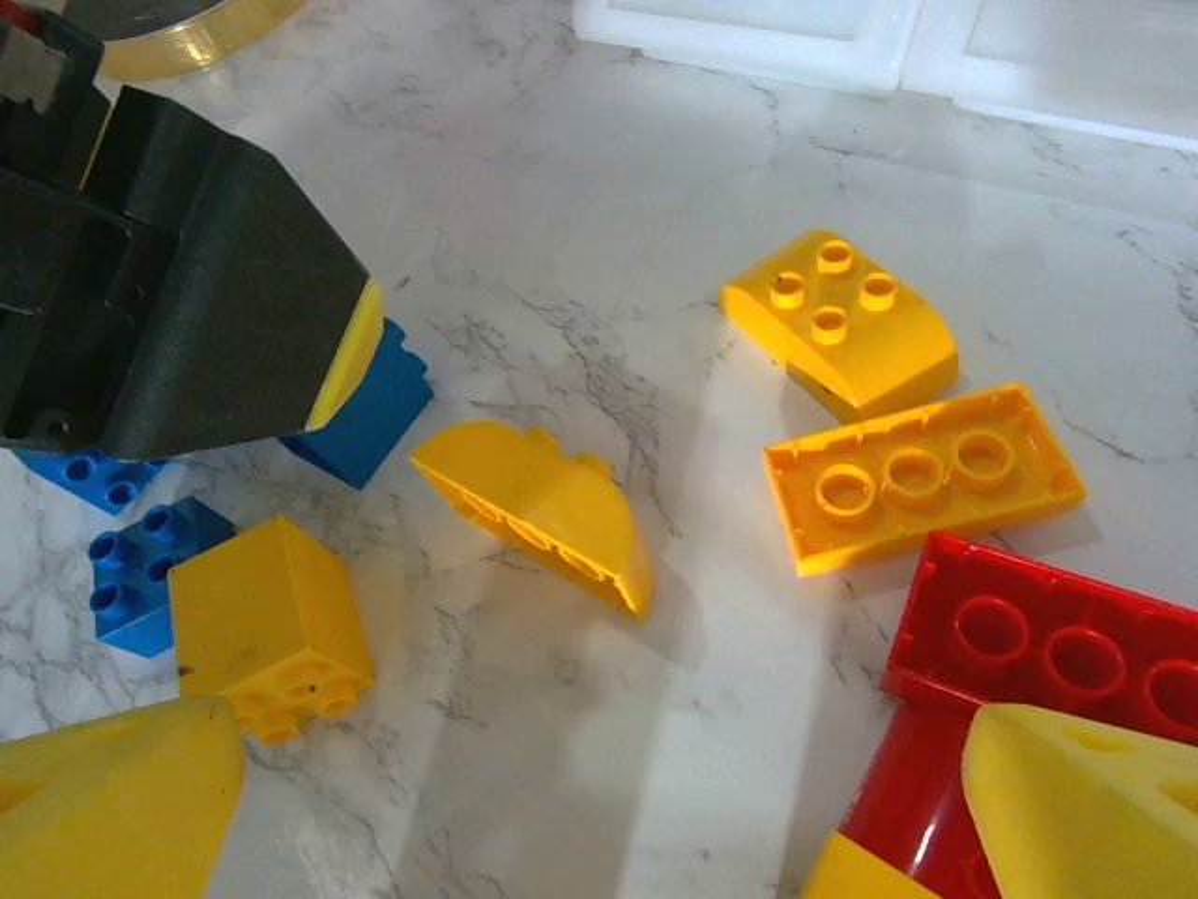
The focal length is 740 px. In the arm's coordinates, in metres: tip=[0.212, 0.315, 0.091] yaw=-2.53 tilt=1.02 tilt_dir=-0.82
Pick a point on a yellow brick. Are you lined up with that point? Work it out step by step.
Yellow brick: at (264, 613)
Where the gripper would land if lowered straight down: (684, 818)
Error right in the picture ≈ -0.090 m
Error up in the picture ≈ 0.040 m
Picture right, in the arm's axes = (cos(yaw), sin(yaw)) = (cos(-2.53), sin(-2.53)) = (-0.819, -0.574)
Picture up, in the arm's axes = (-sin(yaw), cos(yaw)) = (0.574, -0.819)
Move = error right × picture right + error up × picture up = -0.090 × (-0.819, -0.574) + 0.040 × (0.574, -0.819) = (0.097, 0.019) m
New position = tip + move = (0.212, 0.315) + (0.097, 0.019) = (0.309, 0.334) m
Distance to move = √(0.097² + 0.019²) = 0.099 m
Lined up (within 0.02 m)? 0.099 ≥ 0.02, so no
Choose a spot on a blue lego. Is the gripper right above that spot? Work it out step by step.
Blue lego: at (131, 560)
Where the gripper would land if lowered straight down: (684, 818)
Error right in the picture ≈ -0.144 m
Error up in the picture ≈ 0.063 m
Picture right, in the arm's axes = (cos(yaw), sin(yaw)) = (cos(-2.53), sin(-2.53)) = (-0.819, -0.574)
Picture up, in the arm's axes = (-sin(yaw), cos(yaw)) = (0.574, -0.819)
Move = error right × picture right + error up × picture up = -0.144 × (-0.819, -0.574) + 0.063 × (0.574, -0.819) = (0.154, 0.031) m
New position = tip + move = (0.212, 0.315) + (0.154, 0.031) = (0.366, 0.346) m
Distance to move = √(0.154² + 0.031²) = 0.157 m
Lined up (within 0.02 m)? 0.157 ≥ 0.02, so no
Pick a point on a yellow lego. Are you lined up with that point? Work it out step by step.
Yellow lego: at (850, 332)
Where the gripper would land if lowered straight down: (684, 818)
Error right in the picture ≈ 0.051 m
Error up in the picture ≈ 0.107 m
Picture right, in the arm's axes = (cos(yaw), sin(yaw)) = (cos(-2.53), sin(-2.53)) = (-0.819, -0.574)
Picture up, in the arm's axes = (-sin(yaw), cos(yaw)) = (0.574, -0.819)
Move = error right × picture right + error up × picture up = 0.051 × (-0.819, -0.574) + 0.107 × (0.574, -0.819) = (0.020, -0.117) m
New position = tip + move = (0.212, 0.315) + (0.020, -0.117) = (0.232, 0.198) m
Distance to move = √(0.020² + (-0.117)²) = 0.119 m
Lined up (within 0.02 m)? 0.119 ≥ 0.02, so no
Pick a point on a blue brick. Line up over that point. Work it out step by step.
Blue brick: at (105, 482)
Where the gripper would land if lowered straight down: (684, 818)
Error right in the picture ≈ -0.173 m
Error up in the picture ≈ 0.095 m
Picture right, in the arm's axes = (cos(yaw), sin(yaw)) = (cos(-2.53), sin(-2.53)) = (-0.819, -0.574)
Picture up, in the arm's axes = (-sin(yaw), cos(yaw)) = (0.574, -0.819)
Move = error right × picture right + error up × picture up = -0.173 × (-0.819, -0.574) + 0.095 × (0.574, -0.819) = (0.196, 0.021) m
New position = tip + move = (0.212, 0.315) + (0.196, 0.021) = (0.408, 0.336) m
Distance to move = √(0.196² + 0.021²) = 0.197 m
Lined up to begin with (within 0.02 m)? 0.197 ≥ 0.02, so no
